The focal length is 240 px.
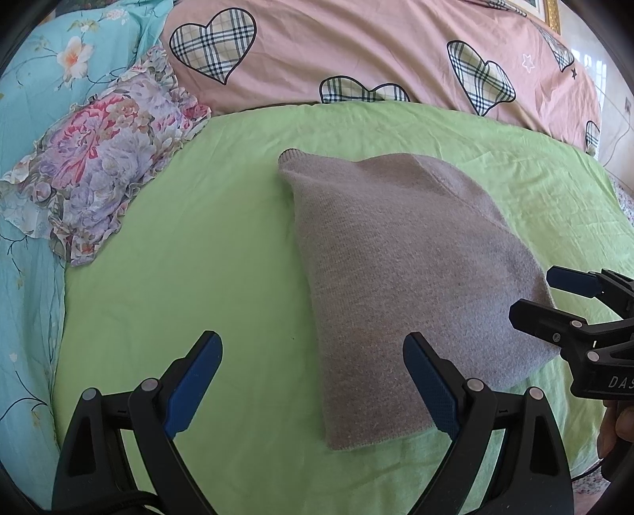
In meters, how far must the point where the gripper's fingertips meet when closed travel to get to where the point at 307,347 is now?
0.07

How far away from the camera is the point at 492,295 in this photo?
156 mm

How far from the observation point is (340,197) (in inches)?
7.94

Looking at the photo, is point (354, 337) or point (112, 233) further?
point (112, 233)

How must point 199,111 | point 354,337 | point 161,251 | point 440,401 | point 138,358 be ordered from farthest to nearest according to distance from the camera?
1. point 199,111
2. point 161,251
3. point 138,358
4. point 354,337
5. point 440,401

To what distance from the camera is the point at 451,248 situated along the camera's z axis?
169mm

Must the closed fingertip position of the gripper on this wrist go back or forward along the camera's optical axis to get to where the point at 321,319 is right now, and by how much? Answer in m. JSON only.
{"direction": "forward", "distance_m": 0.029}

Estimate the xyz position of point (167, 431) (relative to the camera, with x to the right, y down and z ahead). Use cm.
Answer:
(-4.2, 4.8, 4.9)

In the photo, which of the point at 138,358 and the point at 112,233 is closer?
the point at 138,358

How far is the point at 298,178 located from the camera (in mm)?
248

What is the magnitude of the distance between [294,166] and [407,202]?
0.472 ft

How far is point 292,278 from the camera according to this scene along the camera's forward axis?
228 mm

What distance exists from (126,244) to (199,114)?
0.35 metres

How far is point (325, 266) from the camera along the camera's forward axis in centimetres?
17.6

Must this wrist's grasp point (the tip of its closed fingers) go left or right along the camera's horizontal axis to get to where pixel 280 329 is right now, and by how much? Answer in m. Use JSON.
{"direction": "left", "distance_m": 0.026}

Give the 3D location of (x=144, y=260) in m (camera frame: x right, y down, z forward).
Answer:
(-0.210, -0.007, 0.255)

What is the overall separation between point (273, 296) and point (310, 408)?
4.06 inches

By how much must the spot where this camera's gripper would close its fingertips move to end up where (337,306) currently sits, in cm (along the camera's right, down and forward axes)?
(1.7, -0.8, 2.6)

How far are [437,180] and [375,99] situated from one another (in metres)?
0.32

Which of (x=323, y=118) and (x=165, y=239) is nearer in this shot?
(x=165, y=239)

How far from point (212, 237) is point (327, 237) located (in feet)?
0.50

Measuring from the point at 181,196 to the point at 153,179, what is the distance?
120 mm

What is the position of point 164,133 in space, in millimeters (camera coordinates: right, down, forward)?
(-294, -264, 368)

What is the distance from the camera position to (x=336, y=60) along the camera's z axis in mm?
355

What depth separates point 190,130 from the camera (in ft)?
1.39

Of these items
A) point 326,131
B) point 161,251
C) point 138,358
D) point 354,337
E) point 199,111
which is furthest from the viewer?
point 199,111

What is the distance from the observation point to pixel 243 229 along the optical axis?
27.0 centimetres
